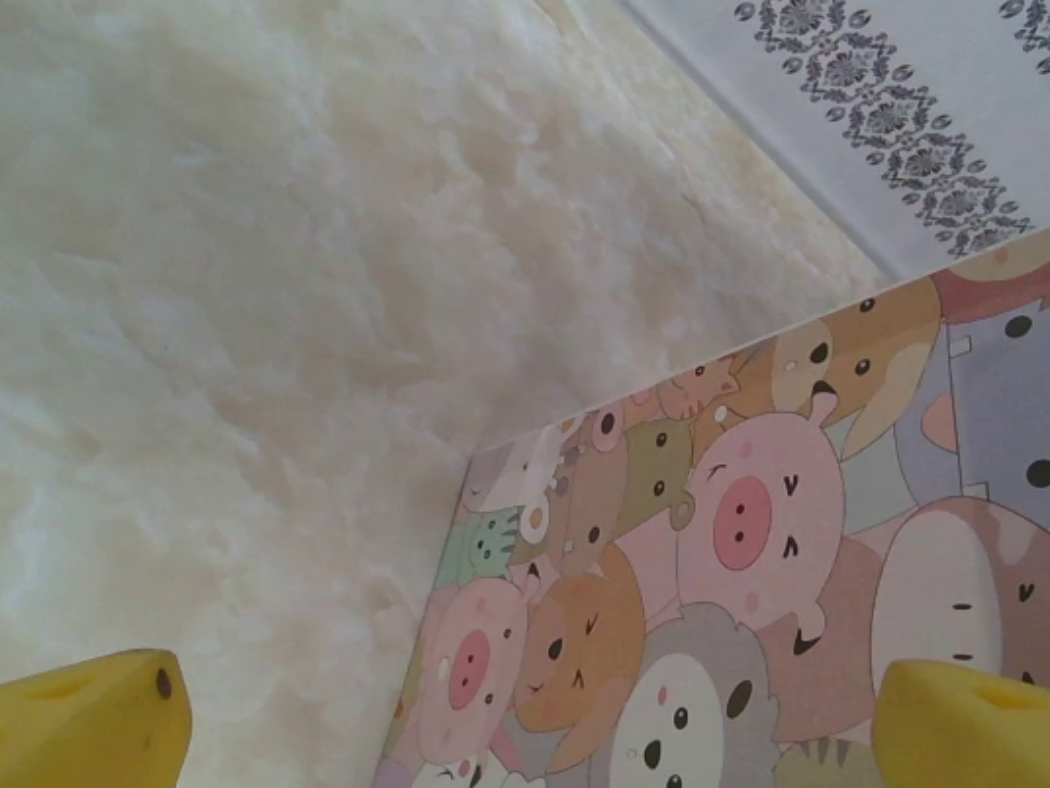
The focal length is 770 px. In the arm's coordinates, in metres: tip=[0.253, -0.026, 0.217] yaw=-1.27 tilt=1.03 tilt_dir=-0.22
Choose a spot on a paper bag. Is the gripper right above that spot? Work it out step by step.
Paper bag: pixel (794, 583)
Where the gripper would land: (111, 704)
Error right in the image ≈ 0.106 m
Error up in the image ≈ 0.029 m
Image right, in the arm's axes = (cos(yaw), sin(yaw)) = (cos(-1.27), sin(-1.27)) = (0.296, -0.955)
Image up, in the arm's axes = (-sin(yaw), cos(yaw)) = (0.955, 0.296)
Move = error right × image right + error up × image up = 0.106 × (0.296, -0.955) + 0.029 × (0.955, 0.296) = (0.059, -0.093) m
Goal = tip + move = (0.253, -0.026) + (0.059, -0.093) = (0.312, -0.119) m
Distance to move = √(0.059² + (-0.093)²) = 0.110 m
Lined up (within 0.02 m)? 0.110 ≥ 0.02, so no
